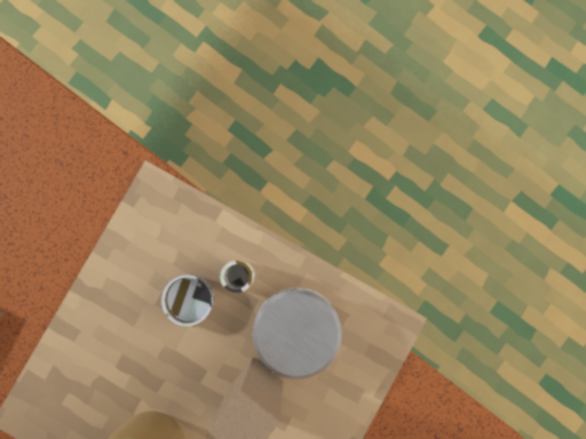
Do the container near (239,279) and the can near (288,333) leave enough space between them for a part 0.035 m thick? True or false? False
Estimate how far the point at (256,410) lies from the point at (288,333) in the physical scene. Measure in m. Around 0.102 m
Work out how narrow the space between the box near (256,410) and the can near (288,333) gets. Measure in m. Around 0.007 m
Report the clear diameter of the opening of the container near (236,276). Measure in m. Around 0.024 m
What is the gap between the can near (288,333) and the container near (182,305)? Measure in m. Around 0.045 m
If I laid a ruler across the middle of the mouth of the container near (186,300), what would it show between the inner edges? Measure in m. Around 0.046 m
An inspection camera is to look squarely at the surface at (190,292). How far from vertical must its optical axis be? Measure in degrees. Around 0 degrees
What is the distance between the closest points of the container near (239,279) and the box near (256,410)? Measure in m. Around 0.069 m
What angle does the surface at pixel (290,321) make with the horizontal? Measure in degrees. Around 0 degrees
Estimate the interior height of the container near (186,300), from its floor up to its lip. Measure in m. Around 0.015 m
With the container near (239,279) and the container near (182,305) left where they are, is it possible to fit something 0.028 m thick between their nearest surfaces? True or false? False
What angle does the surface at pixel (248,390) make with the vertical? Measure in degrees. Around 1 degree
